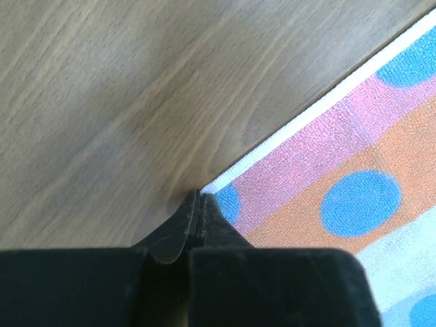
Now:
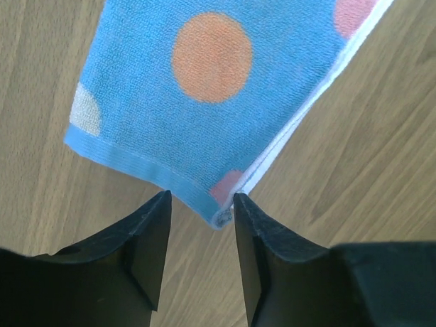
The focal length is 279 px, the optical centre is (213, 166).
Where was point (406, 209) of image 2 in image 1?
out of view
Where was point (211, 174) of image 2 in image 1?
out of view
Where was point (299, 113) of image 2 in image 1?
out of view
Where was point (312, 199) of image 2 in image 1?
out of view
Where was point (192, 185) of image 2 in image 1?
out of view
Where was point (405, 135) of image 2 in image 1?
out of view
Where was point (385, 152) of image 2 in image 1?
out of view
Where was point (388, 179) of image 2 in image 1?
out of view
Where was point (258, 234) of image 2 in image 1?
on the gripper
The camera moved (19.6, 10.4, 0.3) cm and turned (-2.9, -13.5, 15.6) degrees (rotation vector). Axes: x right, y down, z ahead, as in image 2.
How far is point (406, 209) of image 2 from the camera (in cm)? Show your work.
In image 1: out of view, so can't triangulate
Depth by eye ≈ 20.1 cm
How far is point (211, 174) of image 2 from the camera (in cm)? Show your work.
In image 1: out of view, so can't triangulate
Depth by eye ≈ 18.7 cm
